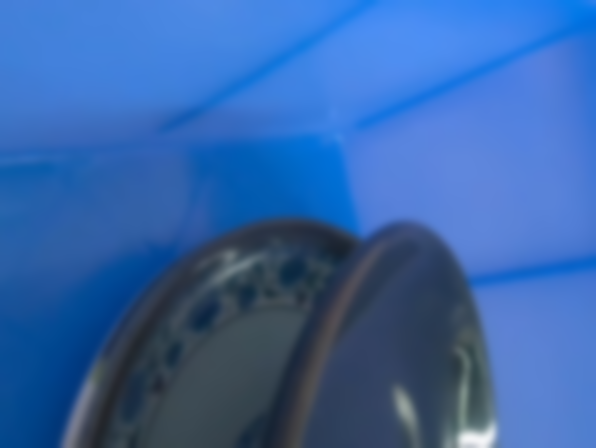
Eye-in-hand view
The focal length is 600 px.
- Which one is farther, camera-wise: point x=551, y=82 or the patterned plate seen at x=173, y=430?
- Point x=551, y=82.
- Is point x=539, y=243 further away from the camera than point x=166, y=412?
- Yes.
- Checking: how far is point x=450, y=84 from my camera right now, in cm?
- 20 cm.
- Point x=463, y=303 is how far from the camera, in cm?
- 18 cm.
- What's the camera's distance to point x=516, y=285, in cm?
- 20 cm.
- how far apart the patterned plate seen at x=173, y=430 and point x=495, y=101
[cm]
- 13 cm.
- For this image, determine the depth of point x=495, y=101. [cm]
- 20 cm.
